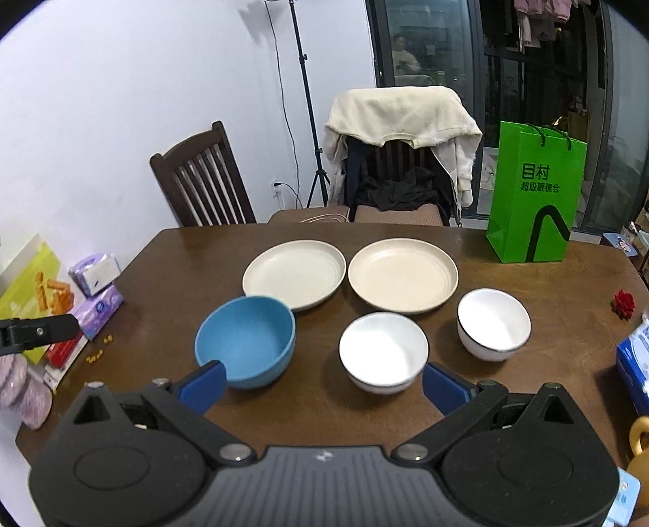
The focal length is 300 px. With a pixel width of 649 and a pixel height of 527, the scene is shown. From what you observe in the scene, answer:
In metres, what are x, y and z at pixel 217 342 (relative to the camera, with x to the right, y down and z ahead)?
(-0.169, 0.075, 0.443)

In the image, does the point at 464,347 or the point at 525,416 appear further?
the point at 464,347

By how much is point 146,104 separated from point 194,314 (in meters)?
0.735

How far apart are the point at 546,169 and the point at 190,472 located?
24.21 inches

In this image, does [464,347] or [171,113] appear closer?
[464,347]

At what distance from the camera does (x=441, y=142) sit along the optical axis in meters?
1.096

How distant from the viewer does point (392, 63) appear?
142.2cm

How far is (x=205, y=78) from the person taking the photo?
3.066 ft

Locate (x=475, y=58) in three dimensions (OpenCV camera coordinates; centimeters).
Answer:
(89.6, -141.7, 123.3)

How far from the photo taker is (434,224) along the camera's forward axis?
1.152 m

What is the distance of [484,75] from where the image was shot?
1299mm

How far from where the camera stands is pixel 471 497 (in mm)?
40

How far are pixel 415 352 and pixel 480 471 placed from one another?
358mm

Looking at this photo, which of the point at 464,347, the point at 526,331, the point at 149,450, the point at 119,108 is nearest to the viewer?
the point at 149,450

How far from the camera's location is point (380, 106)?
42.38 inches

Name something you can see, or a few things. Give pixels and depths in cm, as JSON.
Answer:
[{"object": "green paper bag", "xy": [536, 195], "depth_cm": 44.2}]

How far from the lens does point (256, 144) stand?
4.640 feet

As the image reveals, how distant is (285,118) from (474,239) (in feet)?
5.247
